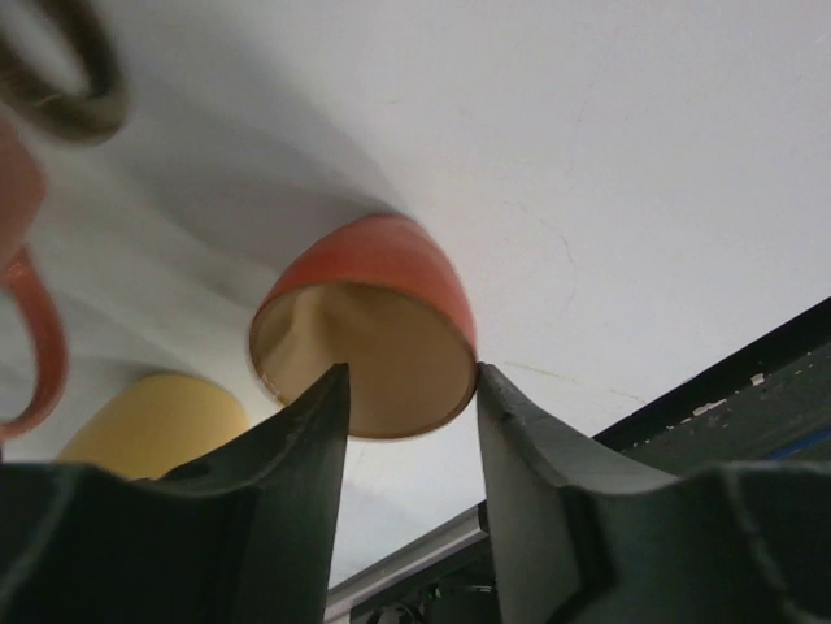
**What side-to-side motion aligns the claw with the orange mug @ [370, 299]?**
Left 0.016 m

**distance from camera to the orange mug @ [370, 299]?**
0.184 m

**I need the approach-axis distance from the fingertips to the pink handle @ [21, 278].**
0.025 m

